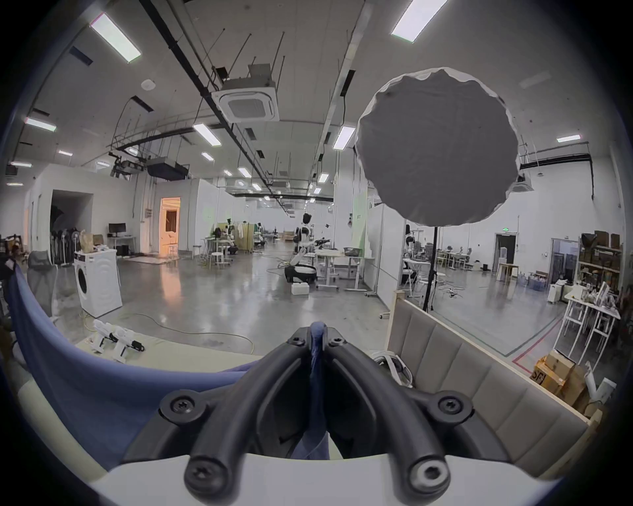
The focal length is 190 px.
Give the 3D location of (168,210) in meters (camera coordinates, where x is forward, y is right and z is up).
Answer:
(5.770, -5.796, 1.695)

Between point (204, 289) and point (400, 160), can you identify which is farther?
point (204, 289)

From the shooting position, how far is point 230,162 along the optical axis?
22.073 ft

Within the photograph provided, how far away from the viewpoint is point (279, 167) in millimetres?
7472

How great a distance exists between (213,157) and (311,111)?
14.103 ft

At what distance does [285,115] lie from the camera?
17.222ft

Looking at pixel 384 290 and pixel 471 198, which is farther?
pixel 384 290

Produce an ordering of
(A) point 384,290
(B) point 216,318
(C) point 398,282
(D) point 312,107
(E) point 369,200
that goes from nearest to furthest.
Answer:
(B) point 216,318 → (C) point 398,282 → (A) point 384,290 → (E) point 369,200 → (D) point 312,107

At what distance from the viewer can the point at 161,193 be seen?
5.566m

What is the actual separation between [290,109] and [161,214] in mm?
6189

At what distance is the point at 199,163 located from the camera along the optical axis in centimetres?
609.2

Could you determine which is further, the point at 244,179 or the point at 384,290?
the point at 244,179

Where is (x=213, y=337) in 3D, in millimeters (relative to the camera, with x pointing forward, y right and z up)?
(1798, -1175, -956)

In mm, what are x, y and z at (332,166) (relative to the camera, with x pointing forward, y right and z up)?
(6816, 613, 3380)

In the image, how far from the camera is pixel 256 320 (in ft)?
7.756

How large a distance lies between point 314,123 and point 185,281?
251.82 inches

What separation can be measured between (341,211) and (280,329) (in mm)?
4679

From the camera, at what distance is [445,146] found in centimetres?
61.5

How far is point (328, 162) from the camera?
6844 millimetres

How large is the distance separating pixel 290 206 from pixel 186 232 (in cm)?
419.2

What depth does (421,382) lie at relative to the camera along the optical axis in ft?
2.054

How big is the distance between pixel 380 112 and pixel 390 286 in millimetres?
2642

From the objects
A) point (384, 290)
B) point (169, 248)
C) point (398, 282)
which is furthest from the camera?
point (169, 248)
